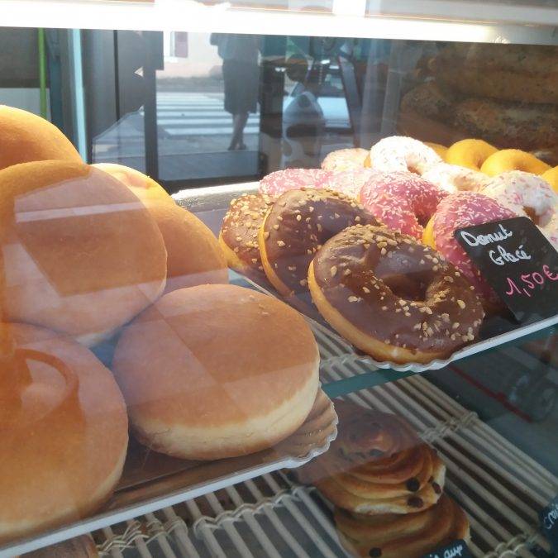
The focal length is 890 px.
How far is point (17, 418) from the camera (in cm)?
43.8
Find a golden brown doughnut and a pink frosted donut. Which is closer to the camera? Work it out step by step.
Golden brown doughnut: pixel (217, 372), depth ~ 47.9 cm
Pink frosted donut: pixel (460, 218), depth ~ 67.8 cm
Comparison: 47.9 < 67.8
Closer to the camera: golden brown doughnut
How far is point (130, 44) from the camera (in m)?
0.580
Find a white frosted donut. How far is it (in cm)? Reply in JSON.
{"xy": [403, 155], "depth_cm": 84.1}
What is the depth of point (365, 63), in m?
0.846
